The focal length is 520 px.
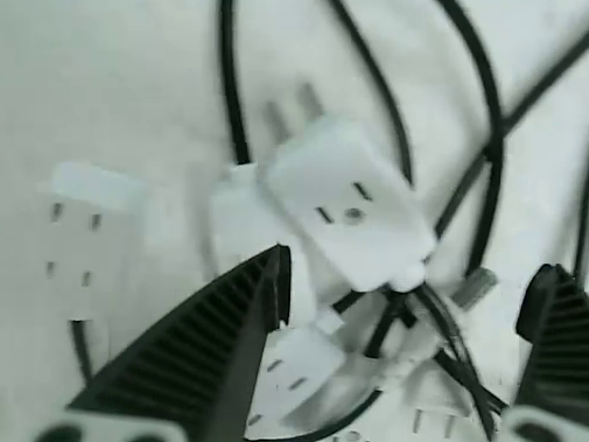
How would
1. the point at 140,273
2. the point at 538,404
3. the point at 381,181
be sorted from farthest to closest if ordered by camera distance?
the point at 140,273
the point at 381,181
the point at 538,404

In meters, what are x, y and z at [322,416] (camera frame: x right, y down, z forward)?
(0.011, 0.079, 0.215)

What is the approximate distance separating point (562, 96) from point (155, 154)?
5.31 inches

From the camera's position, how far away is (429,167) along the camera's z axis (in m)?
0.175

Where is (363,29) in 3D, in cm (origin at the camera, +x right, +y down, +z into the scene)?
(2.1, -5.9, 15.9)

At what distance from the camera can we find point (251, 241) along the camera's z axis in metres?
0.171

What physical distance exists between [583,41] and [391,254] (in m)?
0.086

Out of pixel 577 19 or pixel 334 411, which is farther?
pixel 334 411

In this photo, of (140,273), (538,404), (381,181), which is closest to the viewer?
(538,404)

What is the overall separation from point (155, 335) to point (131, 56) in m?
0.105

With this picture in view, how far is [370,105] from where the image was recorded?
0.551 ft

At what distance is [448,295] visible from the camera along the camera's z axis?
0.637ft

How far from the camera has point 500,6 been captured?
0.498 ft

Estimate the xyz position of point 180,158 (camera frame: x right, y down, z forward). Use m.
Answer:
(-0.039, -0.022, 0.182)

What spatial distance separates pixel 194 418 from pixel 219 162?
11.0 cm

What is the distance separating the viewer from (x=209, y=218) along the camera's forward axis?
0.191 meters

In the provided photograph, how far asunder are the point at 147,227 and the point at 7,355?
8.8 cm

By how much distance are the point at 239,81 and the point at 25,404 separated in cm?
17.1

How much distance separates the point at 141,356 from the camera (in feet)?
0.307

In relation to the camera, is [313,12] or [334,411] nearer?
[313,12]

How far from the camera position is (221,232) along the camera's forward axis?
0.564 ft

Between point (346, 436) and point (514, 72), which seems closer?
point (514, 72)

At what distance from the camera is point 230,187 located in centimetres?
17.1
